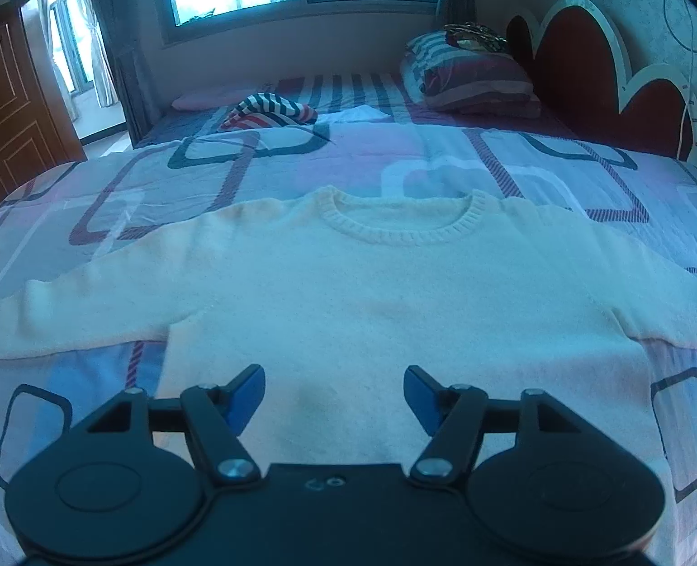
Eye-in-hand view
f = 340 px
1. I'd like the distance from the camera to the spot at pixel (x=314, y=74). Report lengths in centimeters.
165.7 cm
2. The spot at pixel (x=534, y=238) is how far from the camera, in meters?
0.289 m
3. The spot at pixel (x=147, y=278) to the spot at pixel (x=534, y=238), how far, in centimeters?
37.6 cm
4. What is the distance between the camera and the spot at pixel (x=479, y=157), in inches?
16.1 in
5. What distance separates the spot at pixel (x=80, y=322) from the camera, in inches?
9.8 in
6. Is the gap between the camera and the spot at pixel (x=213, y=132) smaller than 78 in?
yes
